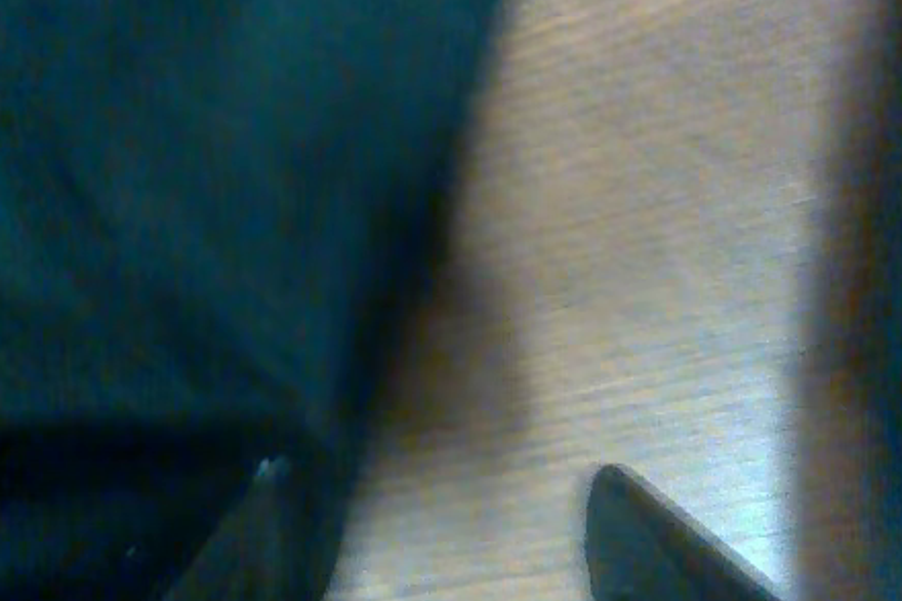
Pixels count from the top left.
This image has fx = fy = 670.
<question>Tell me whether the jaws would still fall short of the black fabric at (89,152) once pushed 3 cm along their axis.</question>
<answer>yes</answer>
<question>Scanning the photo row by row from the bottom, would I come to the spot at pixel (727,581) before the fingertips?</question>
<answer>yes</answer>
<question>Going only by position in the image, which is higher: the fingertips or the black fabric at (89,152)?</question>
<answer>the black fabric at (89,152)</answer>
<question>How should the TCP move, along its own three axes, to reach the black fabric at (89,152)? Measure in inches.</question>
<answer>left 2.7 in / up 1.4 in / forward 2.2 in</answer>
